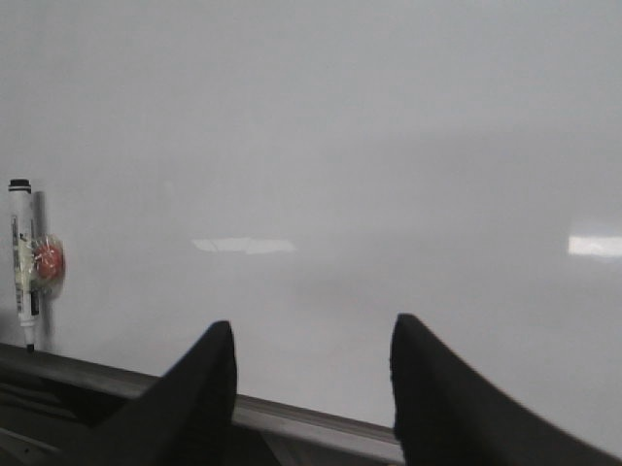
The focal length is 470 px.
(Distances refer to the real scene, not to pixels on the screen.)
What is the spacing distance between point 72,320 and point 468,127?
33.6 centimetres

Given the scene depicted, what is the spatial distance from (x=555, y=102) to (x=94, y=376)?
0.361m

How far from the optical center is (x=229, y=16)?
30.6 cm

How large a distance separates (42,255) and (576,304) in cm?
37.3

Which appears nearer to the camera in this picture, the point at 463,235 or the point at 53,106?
the point at 463,235

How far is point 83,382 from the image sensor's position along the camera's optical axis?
372mm

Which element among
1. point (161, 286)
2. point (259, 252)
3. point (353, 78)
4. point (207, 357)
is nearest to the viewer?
point (207, 357)

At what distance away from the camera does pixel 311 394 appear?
0.946 feet

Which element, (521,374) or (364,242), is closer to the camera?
(521,374)

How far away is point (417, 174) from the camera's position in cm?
25.6

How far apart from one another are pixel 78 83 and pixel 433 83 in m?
0.277

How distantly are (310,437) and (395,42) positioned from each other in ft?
0.759

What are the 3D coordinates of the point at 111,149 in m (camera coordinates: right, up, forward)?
(-0.153, 0.055, 0.360)

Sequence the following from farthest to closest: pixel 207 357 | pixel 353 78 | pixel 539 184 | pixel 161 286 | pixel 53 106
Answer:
pixel 53 106
pixel 161 286
pixel 353 78
pixel 539 184
pixel 207 357

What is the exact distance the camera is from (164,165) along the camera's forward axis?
1.107 feet

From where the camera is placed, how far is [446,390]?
8.0cm

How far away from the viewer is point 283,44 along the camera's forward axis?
0.950ft

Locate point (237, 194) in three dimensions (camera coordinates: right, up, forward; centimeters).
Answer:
(-5.0, 1.8, 31.0)

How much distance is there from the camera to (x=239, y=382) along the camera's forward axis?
312 millimetres

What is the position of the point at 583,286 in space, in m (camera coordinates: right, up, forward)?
(0.125, -0.030, 0.223)

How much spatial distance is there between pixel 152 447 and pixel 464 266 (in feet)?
0.679

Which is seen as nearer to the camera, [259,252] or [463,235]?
[463,235]

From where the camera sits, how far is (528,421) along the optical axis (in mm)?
72
